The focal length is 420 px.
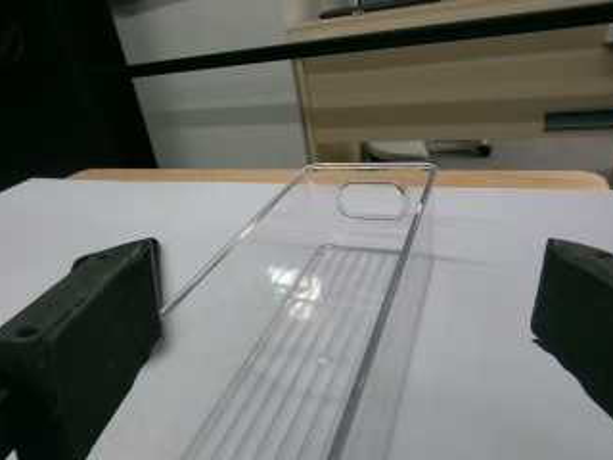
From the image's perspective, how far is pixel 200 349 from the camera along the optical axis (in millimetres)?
223

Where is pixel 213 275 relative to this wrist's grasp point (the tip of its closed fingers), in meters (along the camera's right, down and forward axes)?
(-0.059, 0.017, 0.109)

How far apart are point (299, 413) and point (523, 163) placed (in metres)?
2.01

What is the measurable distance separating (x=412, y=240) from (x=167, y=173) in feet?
1.75

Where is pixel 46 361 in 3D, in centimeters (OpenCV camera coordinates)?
(-3.7, 1.9, 5.9)

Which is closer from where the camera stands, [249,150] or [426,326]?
[426,326]

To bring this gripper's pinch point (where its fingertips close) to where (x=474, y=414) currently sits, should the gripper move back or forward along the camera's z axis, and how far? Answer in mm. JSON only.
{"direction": "forward", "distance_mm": 84}

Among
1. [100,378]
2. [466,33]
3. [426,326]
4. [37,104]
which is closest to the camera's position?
[100,378]

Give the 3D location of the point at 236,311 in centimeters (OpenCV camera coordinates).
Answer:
(-4.1, 4.8, 24.4)

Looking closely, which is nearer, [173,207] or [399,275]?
[399,275]

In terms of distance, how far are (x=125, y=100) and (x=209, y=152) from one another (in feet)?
1.30

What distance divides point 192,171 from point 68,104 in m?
1.25

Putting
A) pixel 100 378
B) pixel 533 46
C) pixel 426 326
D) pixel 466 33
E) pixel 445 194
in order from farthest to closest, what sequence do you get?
pixel 533 46
pixel 466 33
pixel 445 194
pixel 426 326
pixel 100 378

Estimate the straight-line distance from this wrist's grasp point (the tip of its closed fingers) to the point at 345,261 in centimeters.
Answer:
21.4

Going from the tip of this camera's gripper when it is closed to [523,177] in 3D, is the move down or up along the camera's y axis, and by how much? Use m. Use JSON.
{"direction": "up", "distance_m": 0.064}

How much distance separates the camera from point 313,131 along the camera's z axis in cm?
159.8

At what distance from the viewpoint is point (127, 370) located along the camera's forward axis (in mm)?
79

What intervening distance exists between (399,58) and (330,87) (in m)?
0.26

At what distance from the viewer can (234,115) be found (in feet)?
5.49

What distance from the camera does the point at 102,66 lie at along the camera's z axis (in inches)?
58.89

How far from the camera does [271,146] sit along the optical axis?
1.68m

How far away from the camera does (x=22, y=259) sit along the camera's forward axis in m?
0.43

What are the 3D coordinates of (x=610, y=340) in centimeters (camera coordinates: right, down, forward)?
(5.5, 2.0, 7.5)

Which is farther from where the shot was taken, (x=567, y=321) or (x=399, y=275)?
(x=399, y=275)

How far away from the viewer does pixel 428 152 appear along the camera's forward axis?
6.725ft

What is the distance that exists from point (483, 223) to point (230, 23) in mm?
1398

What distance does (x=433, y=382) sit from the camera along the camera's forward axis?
0.709ft
